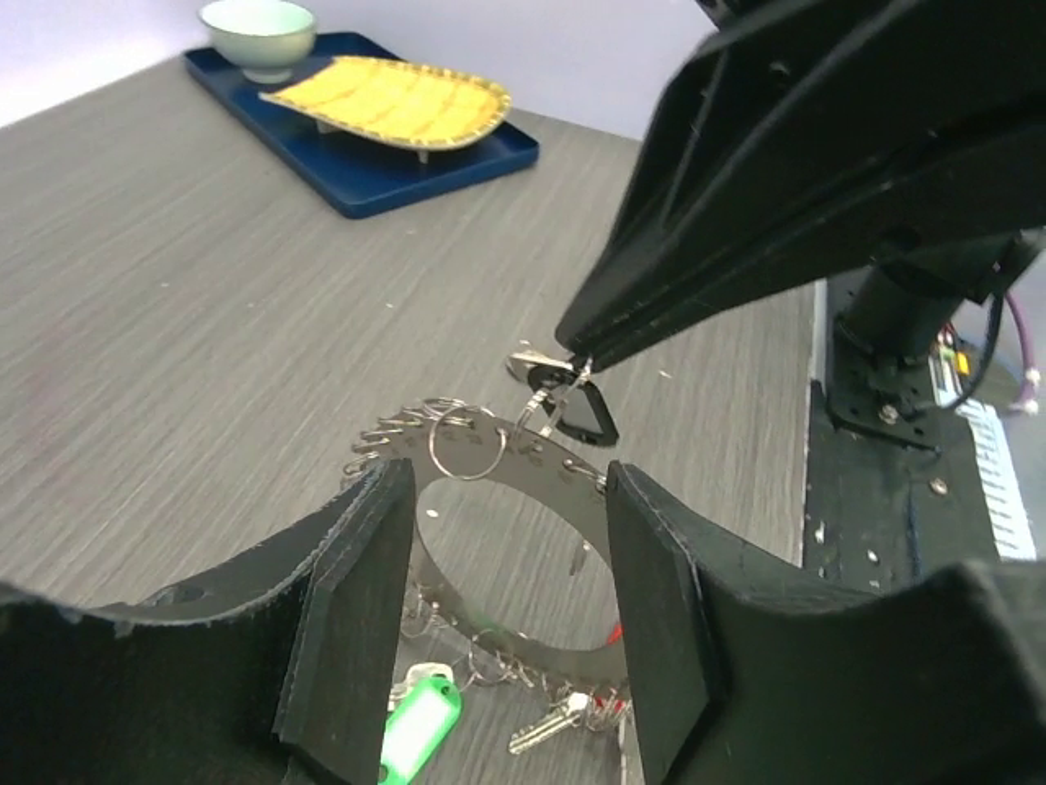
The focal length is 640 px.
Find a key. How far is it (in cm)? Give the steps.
Pixel: (567, 712)
Edges: (512, 753), (589, 698)
Apparent size = √((589 - 512)² + (753 - 698)²) = 95 px
Actual size ≈ 3.8 cm
Distance from the camera = focal length · actual size / apparent size = 640 · 3.8 / 95 = 25.6 cm
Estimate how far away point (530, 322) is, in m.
0.45
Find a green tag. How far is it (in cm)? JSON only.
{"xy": [427, 715], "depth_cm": 25.7}
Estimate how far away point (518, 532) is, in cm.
32.9
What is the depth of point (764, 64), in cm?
13.7
